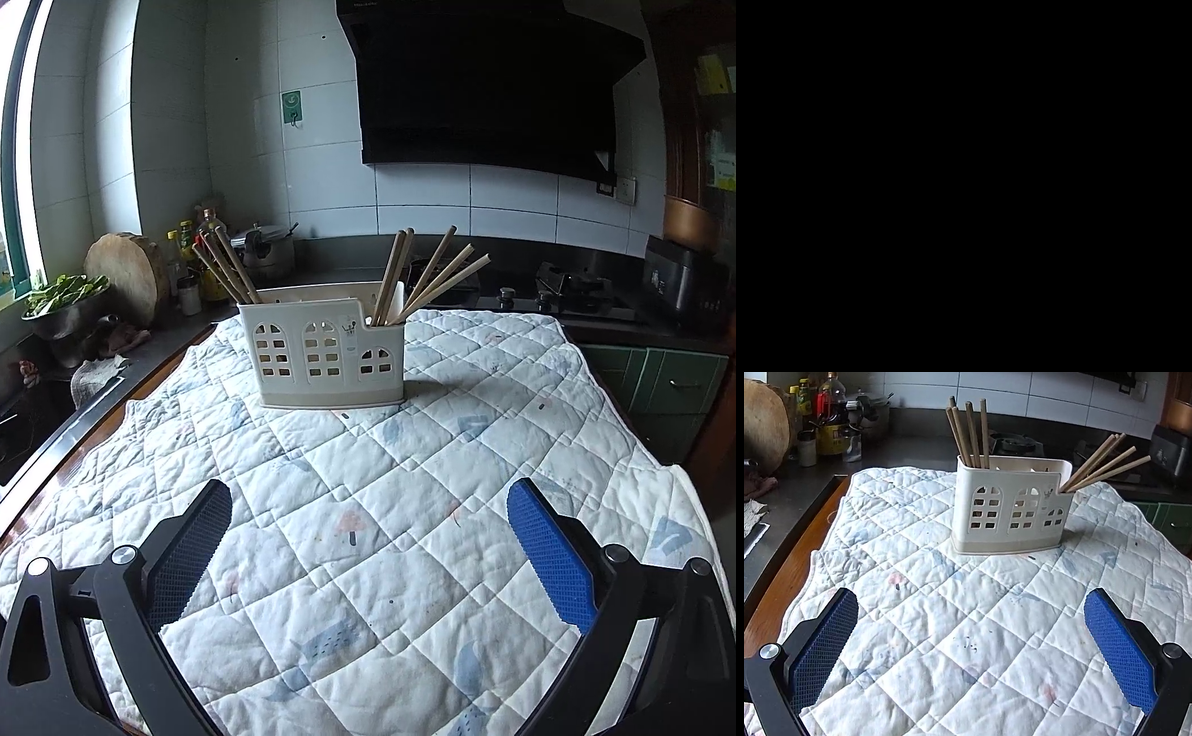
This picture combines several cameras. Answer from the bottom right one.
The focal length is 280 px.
Between the quilt at (968, 627) and the rack at (1012, 508), how far is it? In inches, please. -> About 7.3 in, straight-line.
Would the quilt at (968, 627) be farther from the viewpoint than the rack at (1012, 508)? Reply YES or NO. -> NO
Depth reading at point (902, 398)? In inches, please. -> 42.2 in, roughly.
how far is point (902, 398) from point (1051, 579) in real life
In inches, please. -> They're about 41.2 in apart.
Please report the distance between the lens and point (1051, 579). In inches, please. -> I'd say 16.3 in.
Farther one, point (1039, 632) or point (887, 562)? -> Probably point (887, 562).
